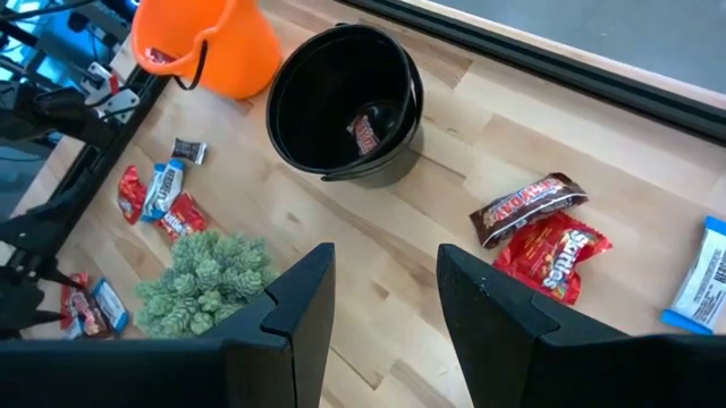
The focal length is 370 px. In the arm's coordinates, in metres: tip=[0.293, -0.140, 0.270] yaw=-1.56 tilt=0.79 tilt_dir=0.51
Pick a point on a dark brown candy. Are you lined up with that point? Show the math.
Dark brown candy: at (553, 194)
Going straight down, the gripper lands at: (500, 302)
Error right in the picture ≈ 0.057 m
Error up in the picture ≈ 0.090 m
Picture right, in the arm's axes = (cos(yaw), sin(yaw)) = (cos(-1.56), sin(-1.56)) = (0.011, -1.000)
Picture up, in the arm's axes = (-sin(yaw), cos(yaw)) = (1.000, 0.011)
Move = error right × picture right + error up × picture up = 0.057 × (0.011, -1.000) + 0.090 × (1.000, 0.011) = (0.091, -0.056) m
Target = tip + move = (0.293, -0.140) + (0.091, -0.056) = (0.384, -0.196) m
Distance to move = √(0.091² + (-0.056)²) = 0.107 m
Lined up (within 0.02 m)? 0.107 ≥ 0.02, so no
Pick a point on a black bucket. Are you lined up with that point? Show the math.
Black bucket: at (346, 95)
Going straight down, the gripper lands at: (500, 302)
Error right in the picture ≈ -0.138 m
Error up in the picture ≈ 0.230 m
Picture right, in the arm's axes = (cos(yaw), sin(yaw)) = (cos(-1.56), sin(-1.56)) = (0.011, -1.000)
Picture up, in the arm's axes = (-sin(yaw), cos(yaw)) = (1.000, 0.011)
Move = error right × picture right + error up × picture up = -0.138 × (0.011, -1.000) + 0.230 × (1.000, 0.011) = (0.228, 0.141) m
Target = tip + move = (0.293, -0.140) + (0.228, 0.141) = (0.521, 0.001) m
Distance to move = √(0.228² + 0.141²) = 0.268 m
Lined up (within 0.02 m)? 0.268 ≥ 0.02, so no
